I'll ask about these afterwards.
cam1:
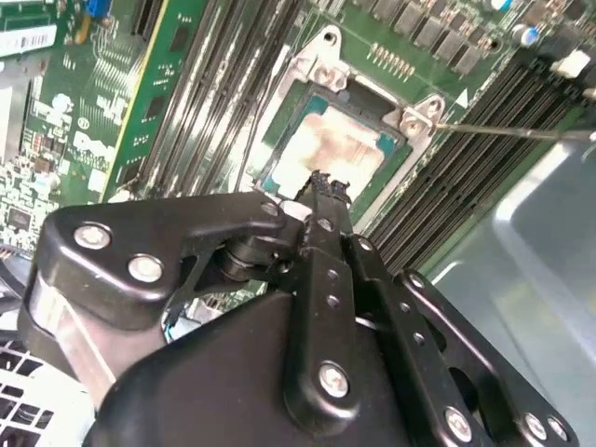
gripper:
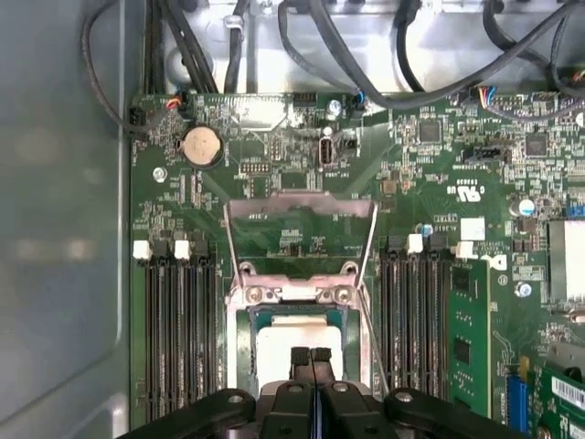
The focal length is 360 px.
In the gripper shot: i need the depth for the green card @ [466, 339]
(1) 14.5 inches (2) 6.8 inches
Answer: 2
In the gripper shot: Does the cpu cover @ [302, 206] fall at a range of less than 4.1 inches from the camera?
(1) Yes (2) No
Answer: 2
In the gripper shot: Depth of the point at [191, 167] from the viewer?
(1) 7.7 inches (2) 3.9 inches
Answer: 1
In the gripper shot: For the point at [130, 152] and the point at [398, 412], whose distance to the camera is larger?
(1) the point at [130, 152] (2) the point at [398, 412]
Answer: 1
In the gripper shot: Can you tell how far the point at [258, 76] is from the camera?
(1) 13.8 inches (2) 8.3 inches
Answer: 2
